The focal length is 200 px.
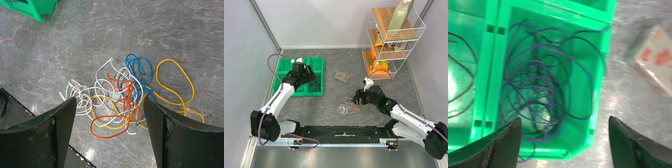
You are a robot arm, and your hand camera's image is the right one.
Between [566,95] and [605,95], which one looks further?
[605,95]

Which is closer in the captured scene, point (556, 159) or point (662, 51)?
point (556, 159)

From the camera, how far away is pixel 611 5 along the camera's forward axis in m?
0.223

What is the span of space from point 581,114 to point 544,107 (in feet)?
0.212

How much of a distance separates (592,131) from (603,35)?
0.358 ft

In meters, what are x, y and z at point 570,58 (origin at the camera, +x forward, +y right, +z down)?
(0.254, 0.013, -0.032)

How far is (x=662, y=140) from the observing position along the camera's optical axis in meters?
0.367

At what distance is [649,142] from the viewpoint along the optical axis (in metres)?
0.093

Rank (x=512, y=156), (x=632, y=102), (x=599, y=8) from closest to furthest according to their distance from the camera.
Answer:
(x=512, y=156) < (x=599, y=8) < (x=632, y=102)

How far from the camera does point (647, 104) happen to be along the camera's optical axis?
348 mm

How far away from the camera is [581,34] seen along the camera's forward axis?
24.2 cm

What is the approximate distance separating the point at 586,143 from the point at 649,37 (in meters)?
0.194

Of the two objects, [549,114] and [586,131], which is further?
[549,114]

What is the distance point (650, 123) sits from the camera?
35.5 centimetres

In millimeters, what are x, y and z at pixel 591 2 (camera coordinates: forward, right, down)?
(256, 41, -103)

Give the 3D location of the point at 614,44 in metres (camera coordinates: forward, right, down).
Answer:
(0.318, 0.087, -0.062)

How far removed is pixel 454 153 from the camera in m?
0.084

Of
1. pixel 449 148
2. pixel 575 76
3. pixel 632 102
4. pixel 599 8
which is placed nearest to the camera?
pixel 449 148

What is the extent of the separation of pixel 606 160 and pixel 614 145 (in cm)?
22.5

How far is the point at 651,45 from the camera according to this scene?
308mm

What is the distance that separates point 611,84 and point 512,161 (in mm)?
233

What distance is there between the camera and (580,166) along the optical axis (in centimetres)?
31.4

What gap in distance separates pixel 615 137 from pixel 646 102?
251 mm
